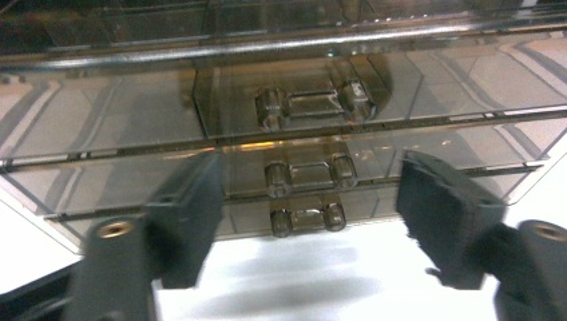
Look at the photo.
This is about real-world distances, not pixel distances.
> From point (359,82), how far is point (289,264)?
around 3.8in
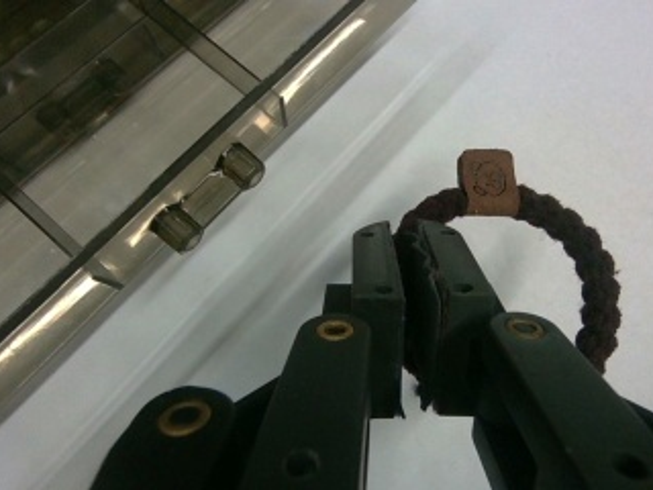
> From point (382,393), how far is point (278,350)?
around 3.5in
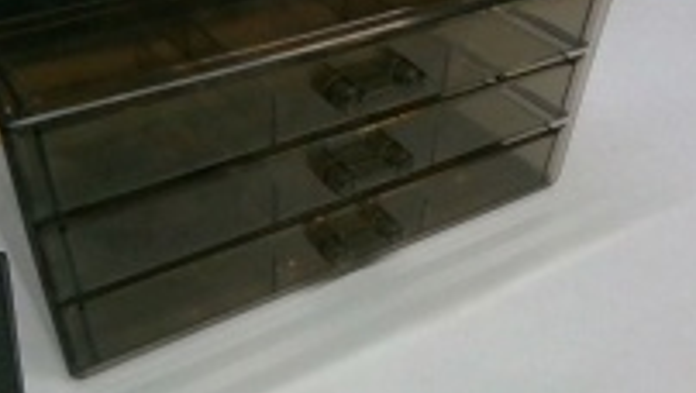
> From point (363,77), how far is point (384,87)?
around 0.3in
